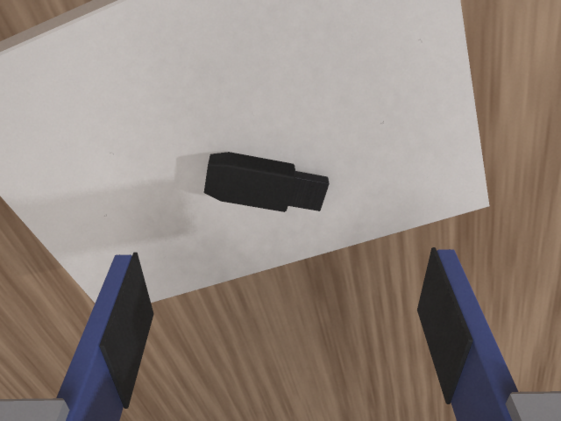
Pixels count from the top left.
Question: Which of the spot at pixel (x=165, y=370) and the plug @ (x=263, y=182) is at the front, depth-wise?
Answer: The plug @ (x=263, y=182)

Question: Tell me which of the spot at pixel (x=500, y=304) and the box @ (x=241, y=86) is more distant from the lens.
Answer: The spot at pixel (x=500, y=304)

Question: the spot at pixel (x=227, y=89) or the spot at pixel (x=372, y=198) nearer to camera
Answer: The spot at pixel (x=227, y=89)

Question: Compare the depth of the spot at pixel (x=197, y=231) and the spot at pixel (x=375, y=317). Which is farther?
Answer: The spot at pixel (x=375, y=317)

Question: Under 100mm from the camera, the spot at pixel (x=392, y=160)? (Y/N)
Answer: N

